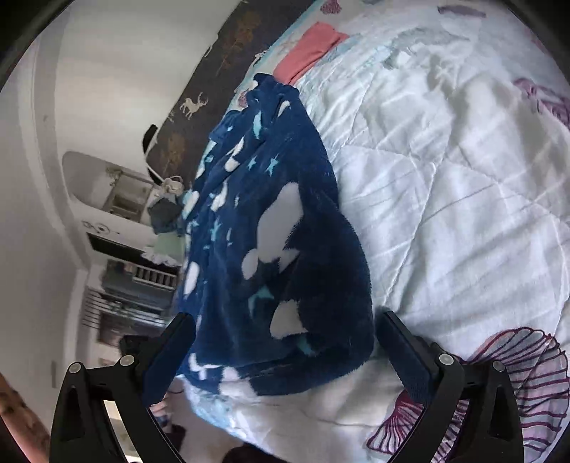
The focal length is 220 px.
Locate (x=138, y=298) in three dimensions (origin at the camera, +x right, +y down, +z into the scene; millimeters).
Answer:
(-2797, 939, 3359)

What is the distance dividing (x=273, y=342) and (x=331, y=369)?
0.055 m

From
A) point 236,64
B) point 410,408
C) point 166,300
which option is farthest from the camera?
point 166,300

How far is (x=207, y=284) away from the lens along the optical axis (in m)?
0.292

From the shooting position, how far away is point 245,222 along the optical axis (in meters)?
0.233

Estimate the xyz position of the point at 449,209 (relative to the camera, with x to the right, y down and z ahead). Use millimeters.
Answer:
(79, -19, 84)

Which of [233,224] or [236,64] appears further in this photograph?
[236,64]

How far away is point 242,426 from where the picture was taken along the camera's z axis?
0.584ft

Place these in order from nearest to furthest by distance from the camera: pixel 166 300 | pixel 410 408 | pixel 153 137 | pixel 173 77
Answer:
pixel 410 408
pixel 173 77
pixel 153 137
pixel 166 300

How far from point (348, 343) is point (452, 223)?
7.8cm

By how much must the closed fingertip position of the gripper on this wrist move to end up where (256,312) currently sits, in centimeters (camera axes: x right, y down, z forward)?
(-2.7, 1.7, 4.7)

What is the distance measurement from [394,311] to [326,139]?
0.156m

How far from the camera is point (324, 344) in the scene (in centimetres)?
11.2

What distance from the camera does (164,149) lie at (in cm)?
130.3

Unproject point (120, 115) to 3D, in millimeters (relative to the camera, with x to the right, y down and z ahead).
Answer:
(-1328, -1059, 1117)

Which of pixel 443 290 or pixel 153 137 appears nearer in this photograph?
pixel 443 290

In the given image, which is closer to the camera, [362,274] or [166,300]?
[362,274]

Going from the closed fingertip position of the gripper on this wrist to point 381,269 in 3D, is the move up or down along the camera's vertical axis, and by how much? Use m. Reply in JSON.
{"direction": "up", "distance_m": 0.025}

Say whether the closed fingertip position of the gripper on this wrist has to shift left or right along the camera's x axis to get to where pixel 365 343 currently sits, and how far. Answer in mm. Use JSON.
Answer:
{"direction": "right", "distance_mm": 37}

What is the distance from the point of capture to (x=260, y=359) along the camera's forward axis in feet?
0.507

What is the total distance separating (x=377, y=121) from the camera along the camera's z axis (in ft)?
0.442

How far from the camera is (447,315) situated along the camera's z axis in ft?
0.250

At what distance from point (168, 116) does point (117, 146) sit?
69.5 cm

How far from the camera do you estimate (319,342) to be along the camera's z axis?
0.115 metres

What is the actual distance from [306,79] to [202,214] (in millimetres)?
332

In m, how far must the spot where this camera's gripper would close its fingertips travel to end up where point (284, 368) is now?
0.046

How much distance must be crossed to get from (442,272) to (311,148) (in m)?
0.151
